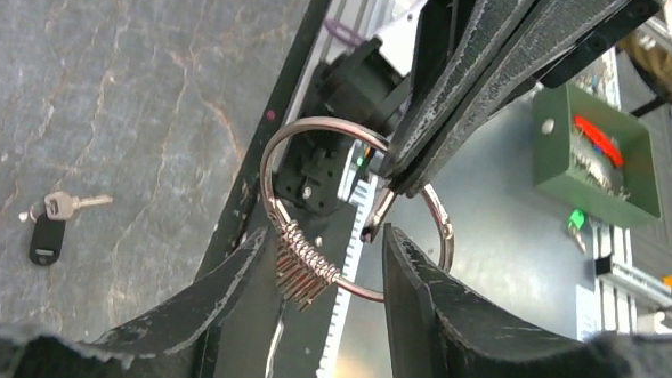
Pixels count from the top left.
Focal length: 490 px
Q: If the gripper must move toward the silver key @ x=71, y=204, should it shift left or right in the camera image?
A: left
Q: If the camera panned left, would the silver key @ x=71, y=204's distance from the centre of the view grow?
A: no
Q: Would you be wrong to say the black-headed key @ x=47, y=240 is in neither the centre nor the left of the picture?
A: yes
